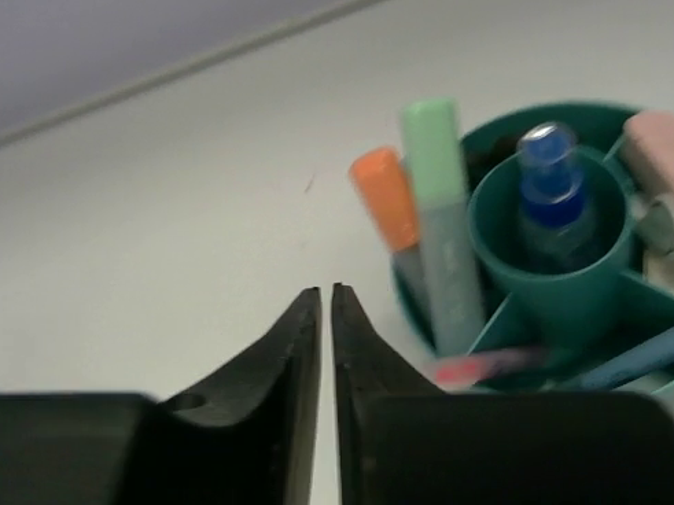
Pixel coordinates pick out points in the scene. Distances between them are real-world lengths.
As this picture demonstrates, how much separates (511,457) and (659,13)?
43.6 centimetres

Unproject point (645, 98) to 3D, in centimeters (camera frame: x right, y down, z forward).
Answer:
(20.0, -10.0, 34.2)

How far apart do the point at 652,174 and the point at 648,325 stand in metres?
0.065

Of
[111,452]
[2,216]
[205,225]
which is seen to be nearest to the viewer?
[111,452]

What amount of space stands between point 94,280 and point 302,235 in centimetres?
21.2

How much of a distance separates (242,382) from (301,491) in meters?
0.019

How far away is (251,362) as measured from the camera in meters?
0.093

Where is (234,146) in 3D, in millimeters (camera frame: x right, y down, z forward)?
(-94, -97, 493)

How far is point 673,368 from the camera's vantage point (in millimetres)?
211

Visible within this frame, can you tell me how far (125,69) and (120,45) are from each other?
0.033 metres

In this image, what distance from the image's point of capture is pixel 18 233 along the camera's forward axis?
577 mm

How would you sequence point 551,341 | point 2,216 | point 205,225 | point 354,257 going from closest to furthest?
point 551,341 → point 354,257 → point 205,225 → point 2,216

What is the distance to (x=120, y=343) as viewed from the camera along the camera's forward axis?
1.455ft

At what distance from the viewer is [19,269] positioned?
0.547 m

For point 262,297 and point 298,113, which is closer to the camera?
point 262,297

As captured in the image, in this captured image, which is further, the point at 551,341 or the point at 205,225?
the point at 205,225

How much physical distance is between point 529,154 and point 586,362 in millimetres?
133

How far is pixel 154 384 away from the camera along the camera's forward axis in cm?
40.9

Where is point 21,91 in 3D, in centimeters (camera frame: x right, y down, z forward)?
(-37.5, -19.2, 63.7)

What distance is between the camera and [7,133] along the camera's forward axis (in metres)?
0.695

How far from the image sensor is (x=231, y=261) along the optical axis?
0.432 metres

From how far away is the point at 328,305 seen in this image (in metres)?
0.129

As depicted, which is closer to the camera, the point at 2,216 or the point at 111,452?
the point at 111,452
